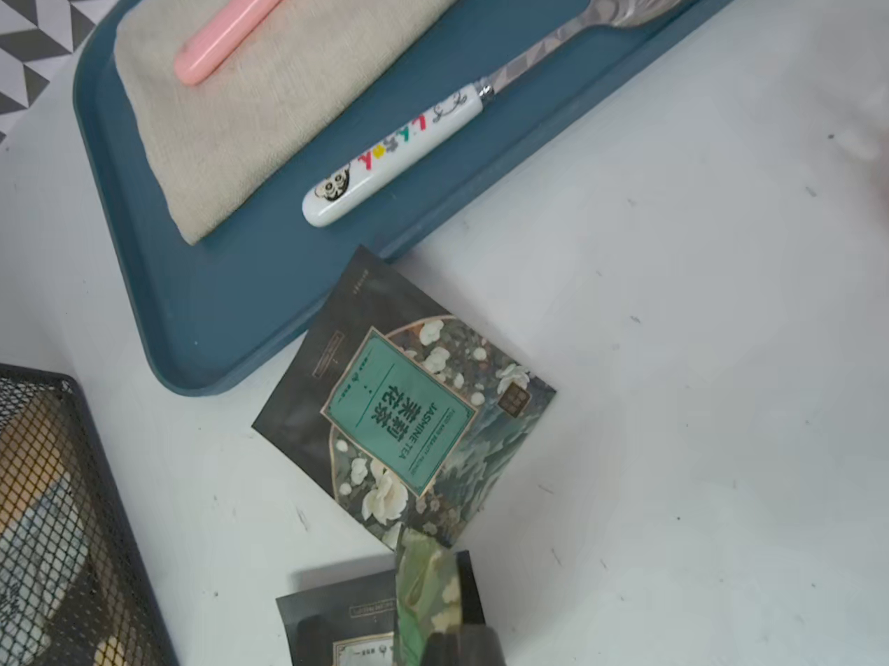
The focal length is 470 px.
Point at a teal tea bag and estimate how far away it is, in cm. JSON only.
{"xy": [401, 423], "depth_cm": 17.7}
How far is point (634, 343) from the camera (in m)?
0.16
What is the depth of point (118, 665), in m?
0.22
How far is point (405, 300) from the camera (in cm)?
18.4
